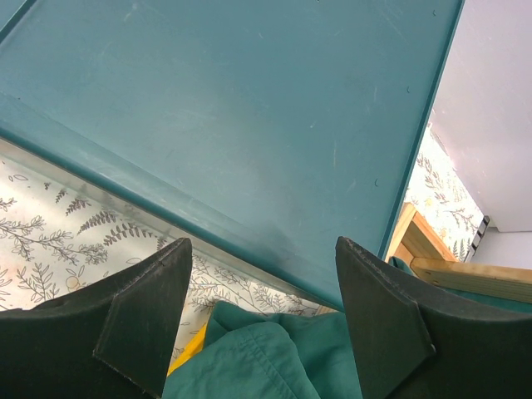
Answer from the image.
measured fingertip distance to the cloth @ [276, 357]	136mm.
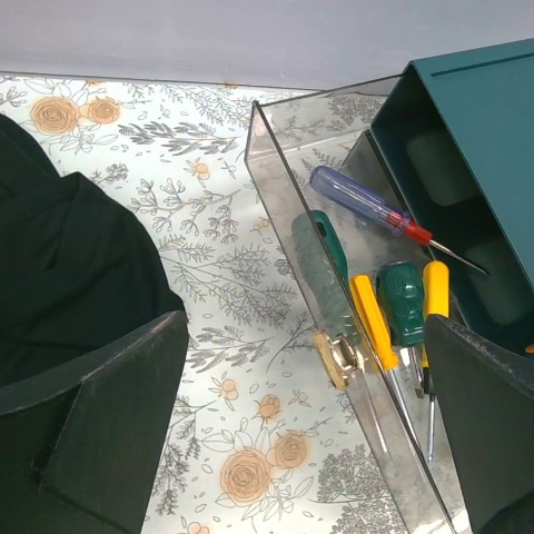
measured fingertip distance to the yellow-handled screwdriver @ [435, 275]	200mm.
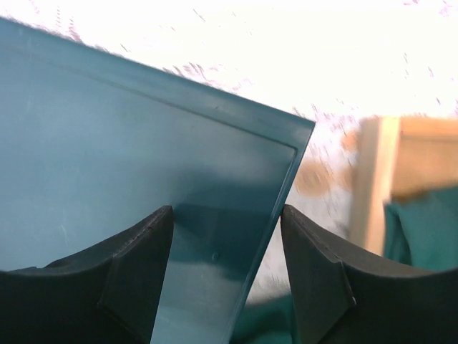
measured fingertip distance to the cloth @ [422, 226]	167mm.
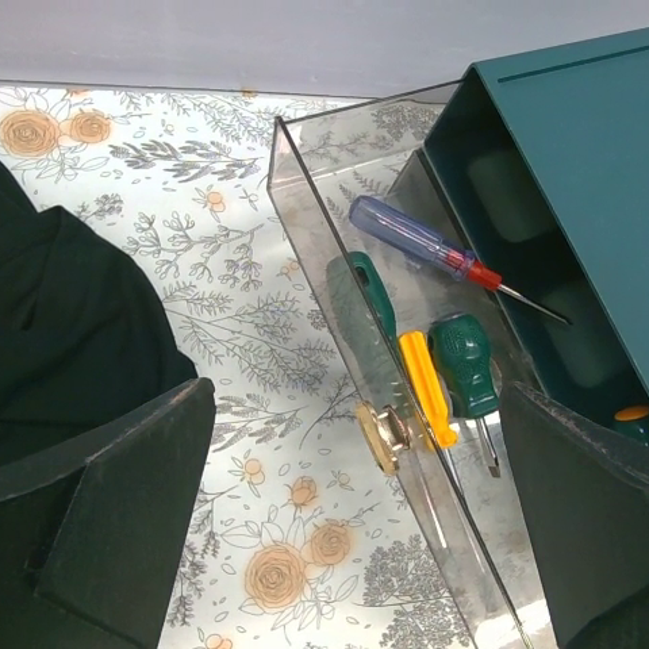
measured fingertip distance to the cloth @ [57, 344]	235mm.
